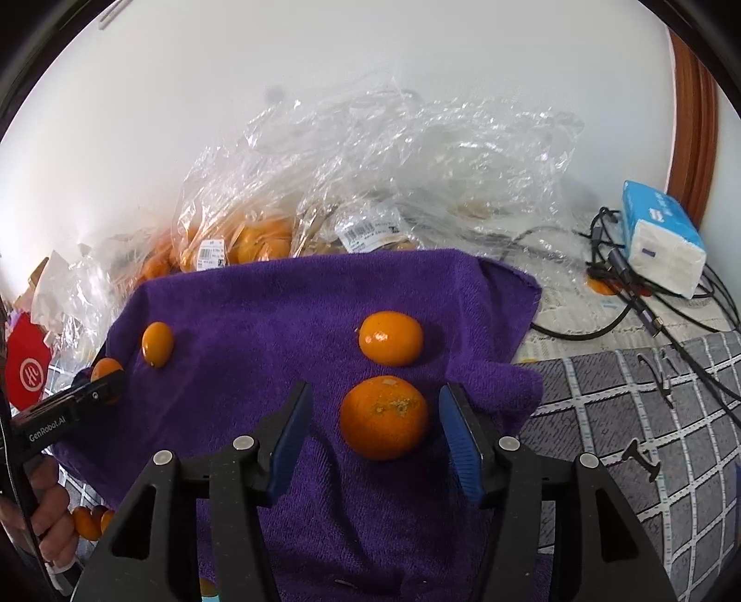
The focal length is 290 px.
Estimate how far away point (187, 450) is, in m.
0.140
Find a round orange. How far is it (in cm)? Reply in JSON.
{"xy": [383, 418], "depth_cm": 11.6}
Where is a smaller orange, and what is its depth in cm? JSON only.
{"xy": [392, 338], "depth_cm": 15.0}
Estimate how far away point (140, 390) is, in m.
0.178
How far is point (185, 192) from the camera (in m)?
0.266
